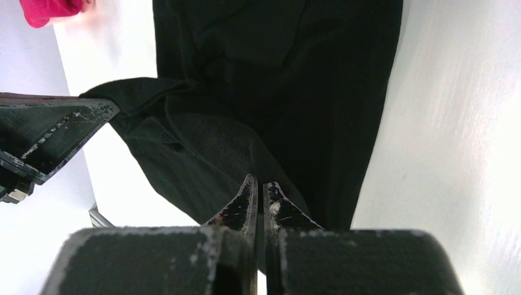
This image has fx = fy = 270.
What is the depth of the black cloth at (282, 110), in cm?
22.2
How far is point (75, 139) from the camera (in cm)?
22.6
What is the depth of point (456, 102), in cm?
15.6
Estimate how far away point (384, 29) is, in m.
0.17
